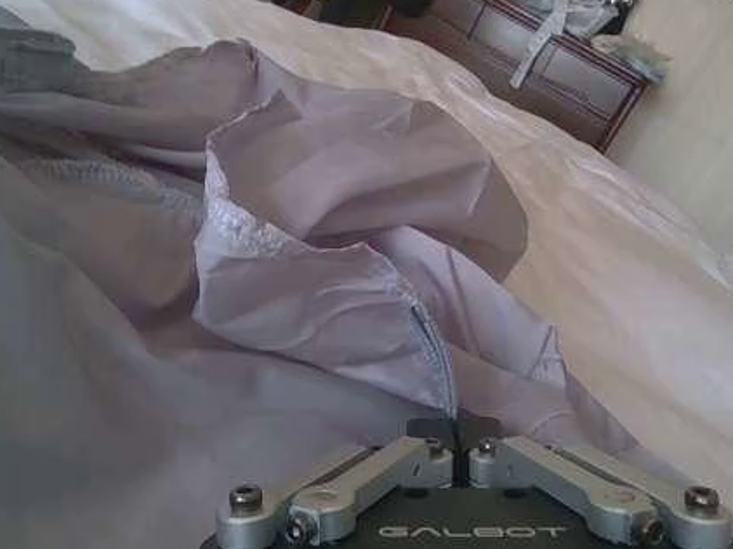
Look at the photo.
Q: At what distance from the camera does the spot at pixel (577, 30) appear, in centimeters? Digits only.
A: 281.6
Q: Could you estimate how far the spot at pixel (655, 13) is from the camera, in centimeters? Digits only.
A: 309.0
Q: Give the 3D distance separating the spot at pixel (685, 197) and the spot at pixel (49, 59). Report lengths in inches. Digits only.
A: 135.1
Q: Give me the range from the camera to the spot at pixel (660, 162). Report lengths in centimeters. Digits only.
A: 323.9
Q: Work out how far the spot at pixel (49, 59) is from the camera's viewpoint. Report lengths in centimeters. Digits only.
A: 25.0
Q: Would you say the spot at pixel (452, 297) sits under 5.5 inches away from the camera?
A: nope
